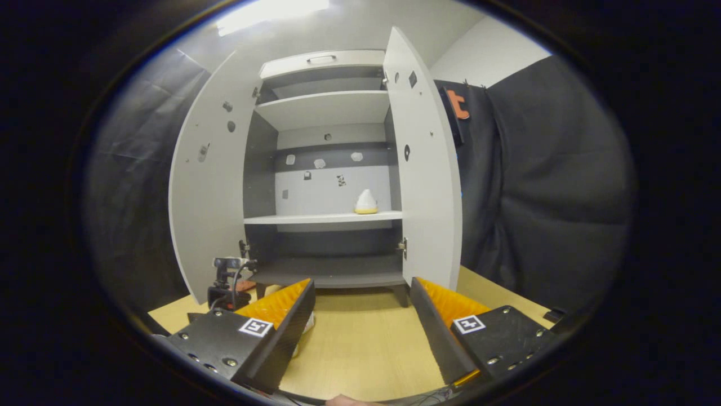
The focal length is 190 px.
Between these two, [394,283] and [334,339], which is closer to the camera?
[334,339]

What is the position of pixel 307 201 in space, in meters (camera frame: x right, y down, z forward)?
(-0.227, -0.028, 0.743)

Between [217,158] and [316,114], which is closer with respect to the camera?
[217,158]

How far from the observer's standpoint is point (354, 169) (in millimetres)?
744

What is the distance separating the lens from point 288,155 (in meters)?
0.733

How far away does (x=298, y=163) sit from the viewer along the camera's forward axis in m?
0.736

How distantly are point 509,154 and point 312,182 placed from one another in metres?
1.109

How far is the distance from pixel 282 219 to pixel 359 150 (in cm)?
47.0

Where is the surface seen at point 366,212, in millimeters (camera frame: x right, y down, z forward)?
(16, 16, 508)

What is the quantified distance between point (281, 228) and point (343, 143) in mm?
491

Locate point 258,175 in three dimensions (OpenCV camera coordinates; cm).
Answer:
(-37.9, -13.5, 58.2)

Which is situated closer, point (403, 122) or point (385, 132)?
point (403, 122)

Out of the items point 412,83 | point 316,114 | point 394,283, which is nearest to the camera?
point 412,83

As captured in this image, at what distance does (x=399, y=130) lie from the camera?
42.6cm

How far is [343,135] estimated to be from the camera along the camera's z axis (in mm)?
740

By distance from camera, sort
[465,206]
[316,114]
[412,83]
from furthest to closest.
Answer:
[465,206] > [316,114] > [412,83]

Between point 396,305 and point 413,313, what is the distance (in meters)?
0.066

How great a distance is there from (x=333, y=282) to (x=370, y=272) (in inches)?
4.97

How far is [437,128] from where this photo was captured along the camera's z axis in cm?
22.7

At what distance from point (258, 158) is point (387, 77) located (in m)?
0.561

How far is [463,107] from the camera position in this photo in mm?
843

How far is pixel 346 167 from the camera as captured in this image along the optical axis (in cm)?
74.3

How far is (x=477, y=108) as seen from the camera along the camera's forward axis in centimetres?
81.4
